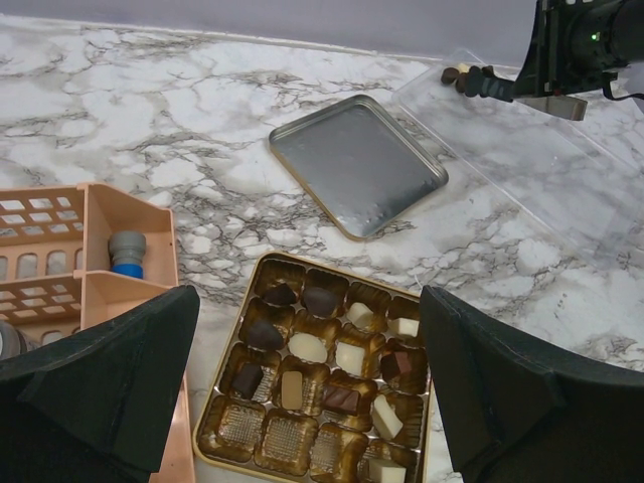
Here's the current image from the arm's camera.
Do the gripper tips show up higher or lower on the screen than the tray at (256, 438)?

higher

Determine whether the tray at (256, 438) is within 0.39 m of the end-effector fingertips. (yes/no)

yes

